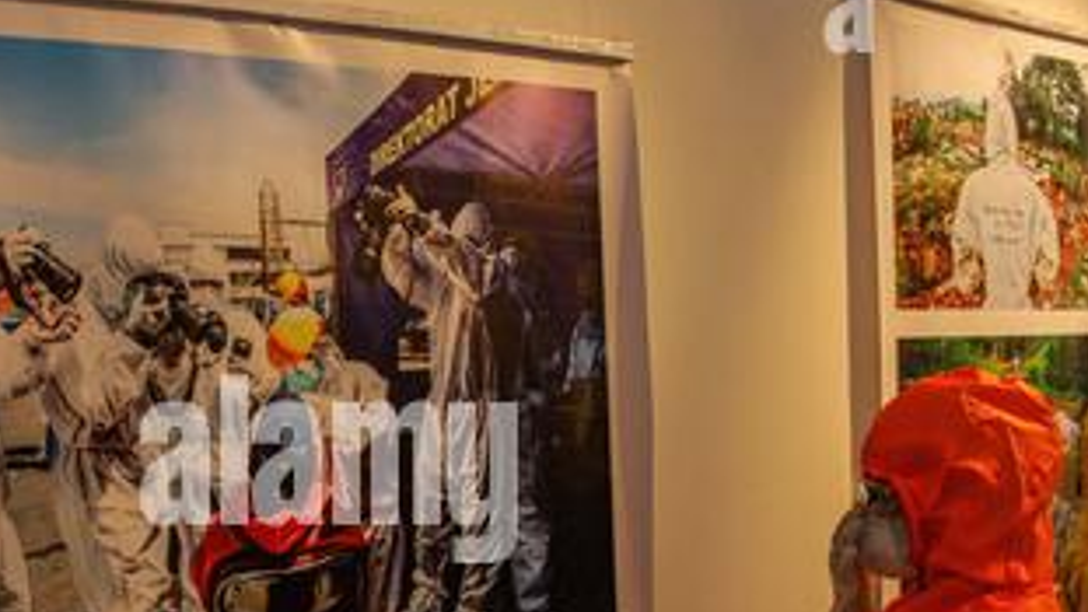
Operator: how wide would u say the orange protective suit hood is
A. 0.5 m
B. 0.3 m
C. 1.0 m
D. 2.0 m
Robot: B
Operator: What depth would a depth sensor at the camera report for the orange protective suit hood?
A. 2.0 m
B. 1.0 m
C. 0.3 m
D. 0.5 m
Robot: A
